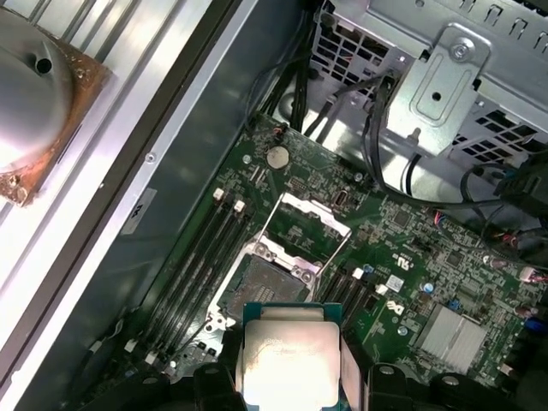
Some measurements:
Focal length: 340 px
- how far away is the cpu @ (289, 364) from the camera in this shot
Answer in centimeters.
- Approximately 14.9 cm
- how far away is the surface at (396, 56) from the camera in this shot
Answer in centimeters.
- Approximately 23.8 cm
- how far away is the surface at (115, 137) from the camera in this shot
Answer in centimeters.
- Approximately 33.0 cm
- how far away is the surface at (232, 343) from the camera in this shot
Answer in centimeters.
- Approximately 13.8 cm
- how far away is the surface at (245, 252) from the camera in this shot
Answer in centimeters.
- Approximately 29.9 cm
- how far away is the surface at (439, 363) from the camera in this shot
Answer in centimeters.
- Approximately 29.4 cm
